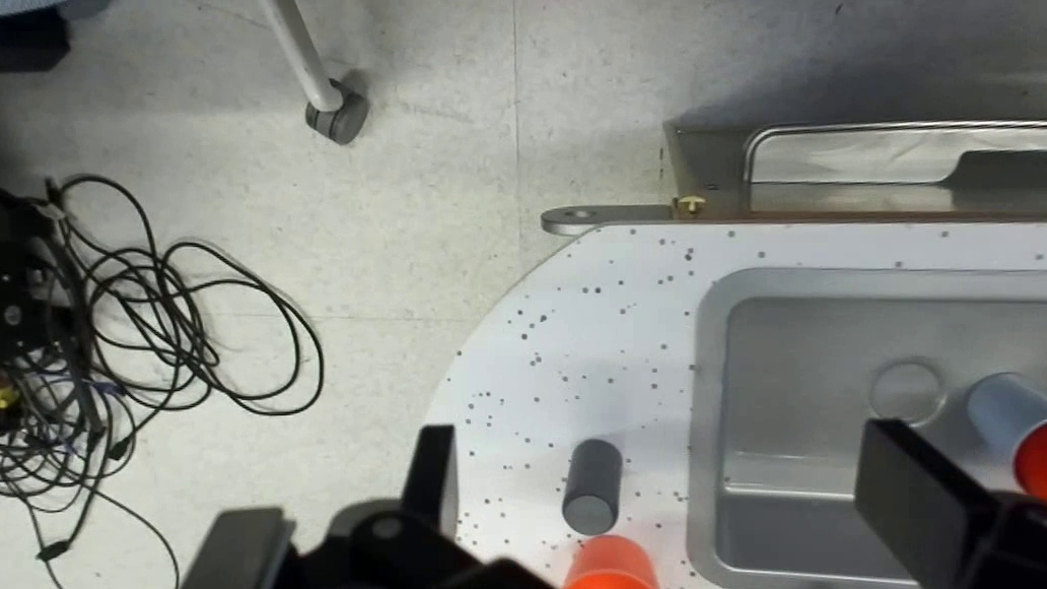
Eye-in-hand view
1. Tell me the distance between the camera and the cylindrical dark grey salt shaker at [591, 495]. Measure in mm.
352 millimetres, roughly.
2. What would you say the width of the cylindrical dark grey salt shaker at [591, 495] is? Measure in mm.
Looks like 25 millimetres.
